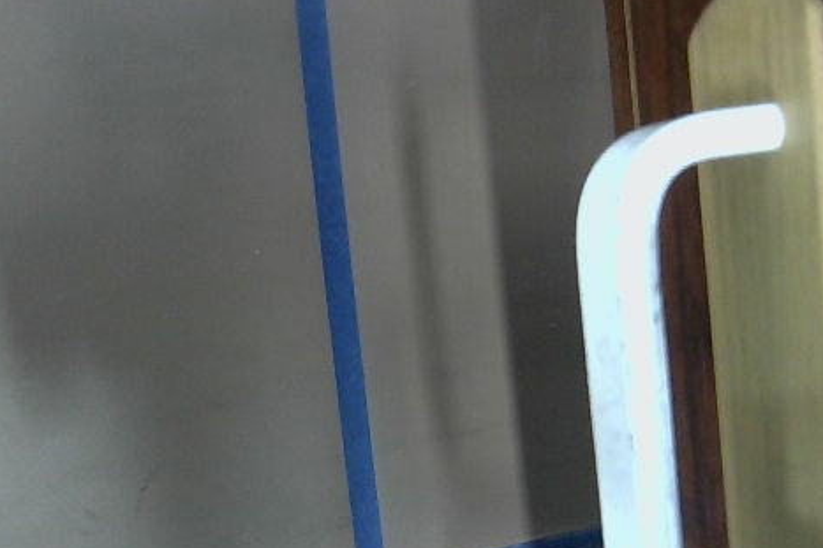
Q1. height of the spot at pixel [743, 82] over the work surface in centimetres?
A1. 11.8 cm

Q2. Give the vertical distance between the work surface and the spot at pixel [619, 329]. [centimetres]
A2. 13.9 cm

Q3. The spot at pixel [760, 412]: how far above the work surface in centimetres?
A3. 11.9 cm

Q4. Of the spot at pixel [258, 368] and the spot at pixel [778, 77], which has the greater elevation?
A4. the spot at pixel [778, 77]

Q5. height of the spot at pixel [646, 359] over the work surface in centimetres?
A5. 14.1 cm

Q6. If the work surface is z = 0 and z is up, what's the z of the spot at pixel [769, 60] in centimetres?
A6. 12.5 cm

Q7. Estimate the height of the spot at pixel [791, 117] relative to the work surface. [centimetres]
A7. 13.0 cm

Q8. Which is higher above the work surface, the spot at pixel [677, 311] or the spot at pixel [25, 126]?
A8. the spot at pixel [677, 311]

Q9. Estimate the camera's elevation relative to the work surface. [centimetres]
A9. 26.3 cm

